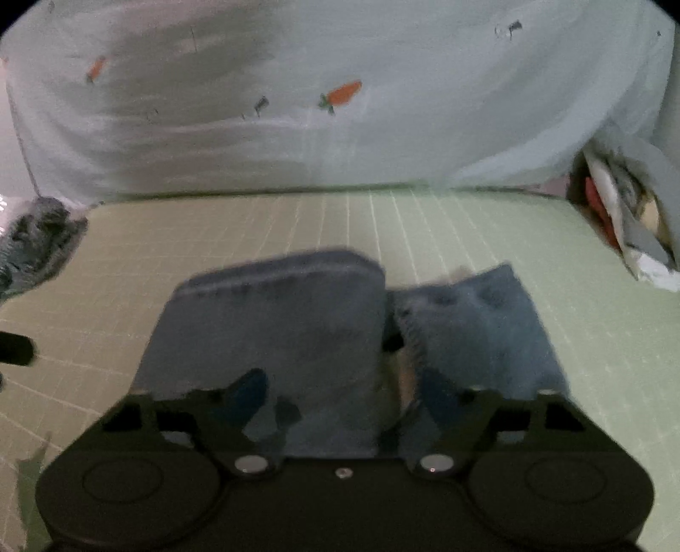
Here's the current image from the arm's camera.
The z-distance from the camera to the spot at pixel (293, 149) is 47.1 centimeters.
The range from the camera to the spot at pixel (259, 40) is 31.9 centimeters.
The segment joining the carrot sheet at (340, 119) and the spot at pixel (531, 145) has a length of 36.9 centimeters.
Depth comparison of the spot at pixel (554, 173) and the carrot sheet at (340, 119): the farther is the spot at pixel (554, 173).
